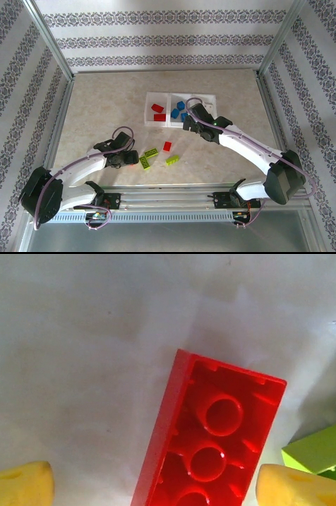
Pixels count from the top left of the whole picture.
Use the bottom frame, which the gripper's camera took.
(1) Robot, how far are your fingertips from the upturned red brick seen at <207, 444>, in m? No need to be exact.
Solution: approximately 0.02 metres
